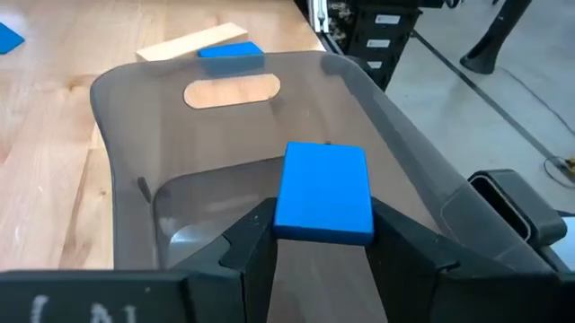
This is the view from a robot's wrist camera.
**Please report the distance between the lens and the blue block located at [323, 190].**
9.6cm

**Tell me which of the spot at [543, 161] and the grey bin located at [126, 85] sits nearer to the lens.**
the grey bin located at [126, 85]

**I need to know which is nearer the camera, the spot at [102, 219] or the spot at [499, 150].**
the spot at [102, 219]

**Looking at this photo, what's the depth of the spot at [546, 303]?**
3.6cm

**Estimate depth: the spot at [236, 207].**
18.8cm

**Distance between the grey bin located at [126, 85] and the spot at [543, 161] please**
214.9cm

